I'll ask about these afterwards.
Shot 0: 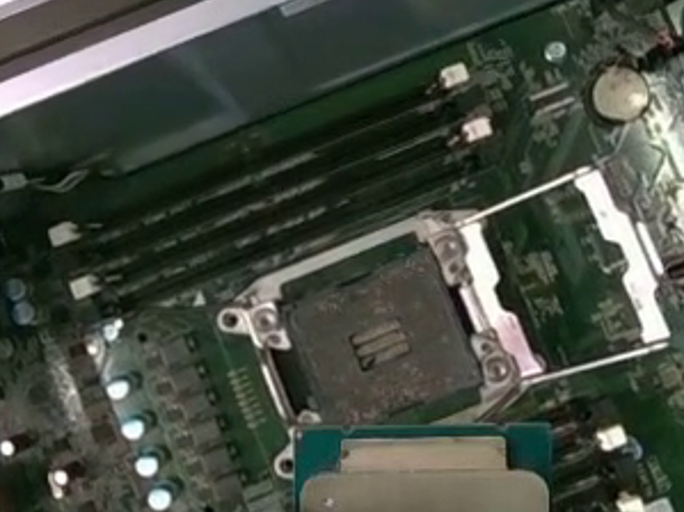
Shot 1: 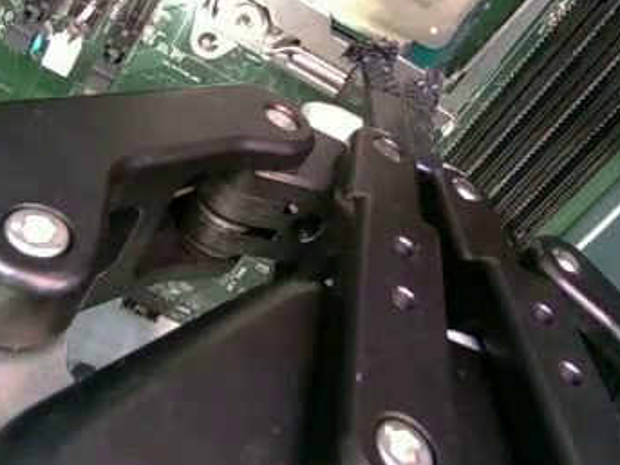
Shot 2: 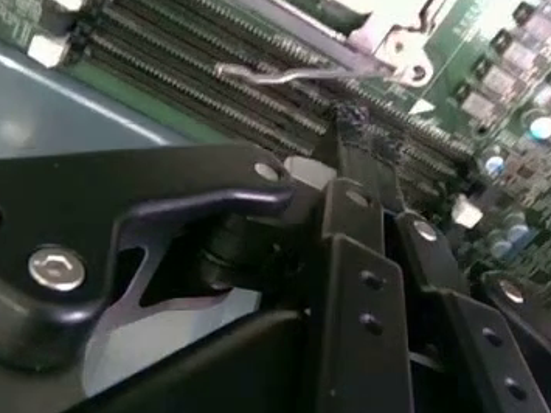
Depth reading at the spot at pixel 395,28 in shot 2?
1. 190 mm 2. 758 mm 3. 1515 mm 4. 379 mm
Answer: 1.
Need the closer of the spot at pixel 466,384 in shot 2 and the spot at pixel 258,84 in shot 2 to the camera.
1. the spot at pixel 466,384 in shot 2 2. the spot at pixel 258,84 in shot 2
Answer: 1.
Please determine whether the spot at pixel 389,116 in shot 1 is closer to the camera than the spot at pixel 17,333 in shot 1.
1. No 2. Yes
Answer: 1.
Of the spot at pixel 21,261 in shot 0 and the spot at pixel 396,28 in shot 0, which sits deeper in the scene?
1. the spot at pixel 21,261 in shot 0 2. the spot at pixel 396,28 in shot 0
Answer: 1.
